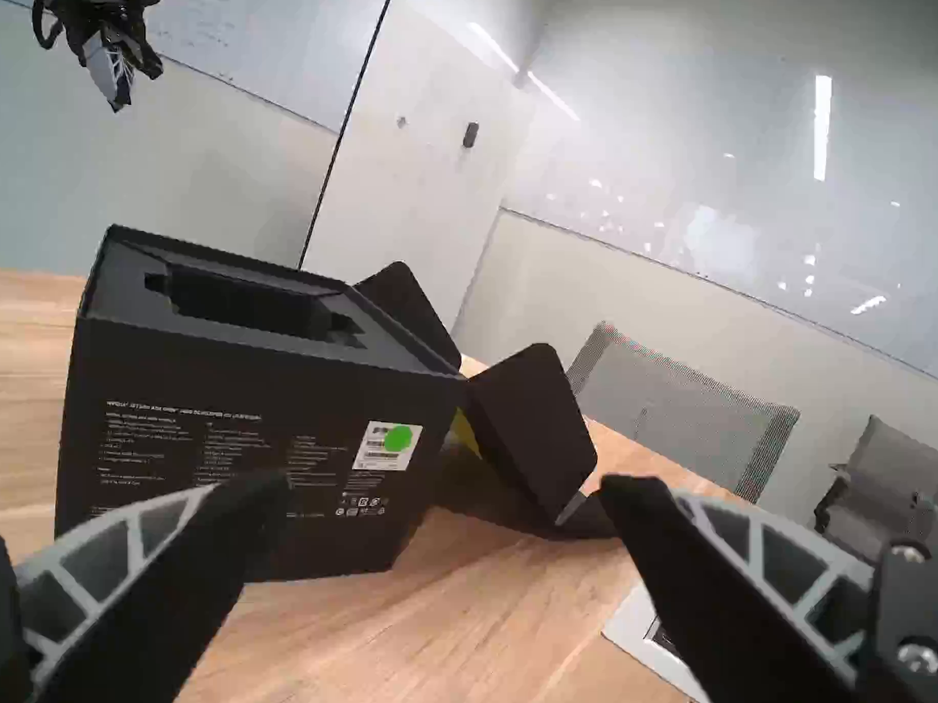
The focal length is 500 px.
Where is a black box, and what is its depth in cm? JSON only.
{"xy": [216, 366], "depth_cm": 22.7}
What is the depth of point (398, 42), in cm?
200.8
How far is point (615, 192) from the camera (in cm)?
269.9
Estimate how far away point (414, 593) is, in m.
0.33
